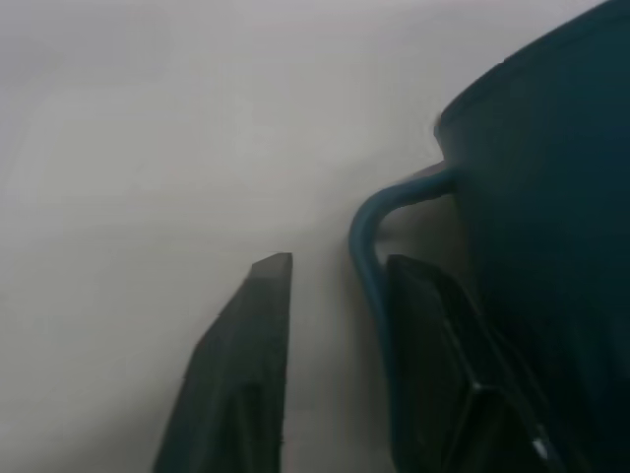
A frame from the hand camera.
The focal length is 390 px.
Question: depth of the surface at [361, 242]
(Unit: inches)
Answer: Around 3.7 inches

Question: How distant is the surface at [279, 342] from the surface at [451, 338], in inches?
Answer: Around 1.2 inches

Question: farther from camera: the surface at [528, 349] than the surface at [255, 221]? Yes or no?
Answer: No

